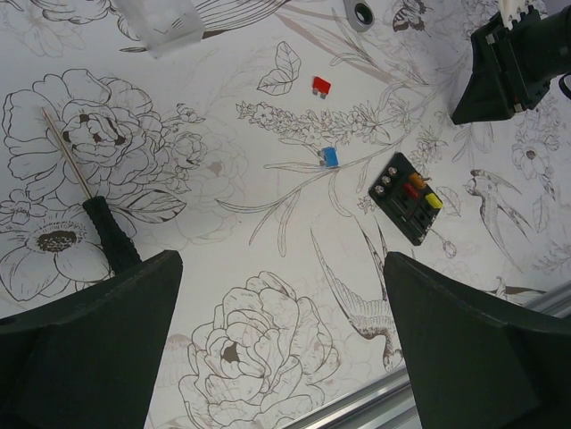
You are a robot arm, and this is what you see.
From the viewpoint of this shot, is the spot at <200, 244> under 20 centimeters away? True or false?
false

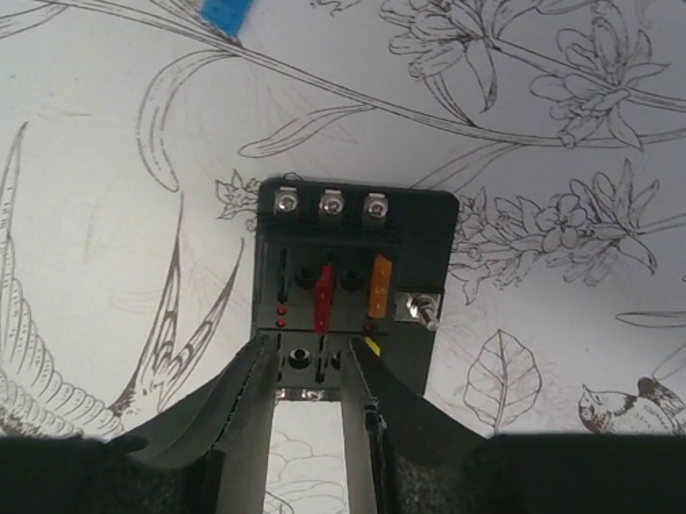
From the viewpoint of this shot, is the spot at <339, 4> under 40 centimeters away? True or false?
true

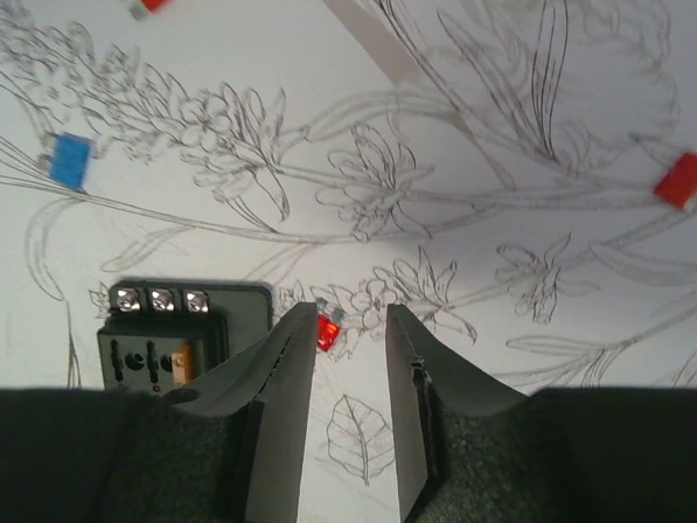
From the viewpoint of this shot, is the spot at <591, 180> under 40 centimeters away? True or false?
true

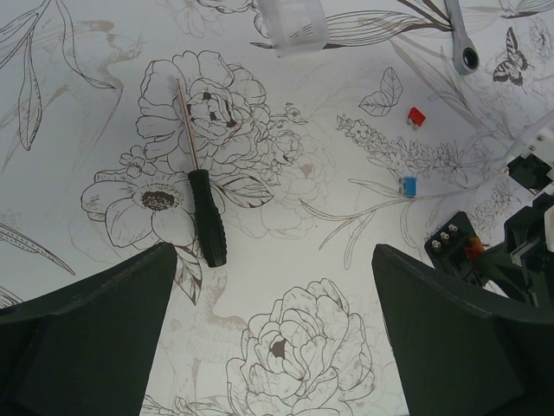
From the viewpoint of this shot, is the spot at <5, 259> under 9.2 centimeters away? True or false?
false

